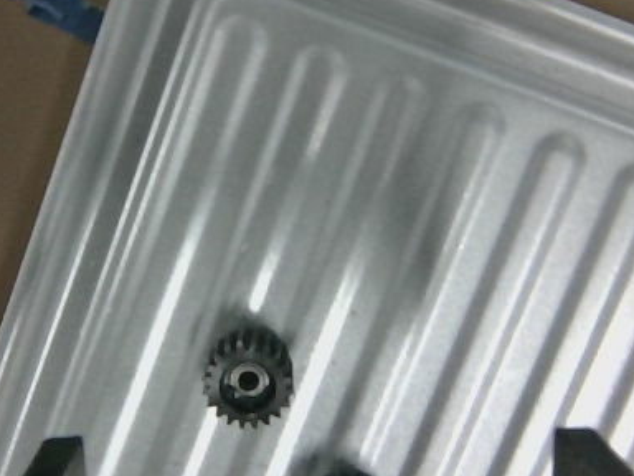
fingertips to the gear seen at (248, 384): 2.7cm
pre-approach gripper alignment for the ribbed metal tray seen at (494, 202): Right: 4.4cm, up: 4.9cm
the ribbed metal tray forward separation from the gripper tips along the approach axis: 2.8cm
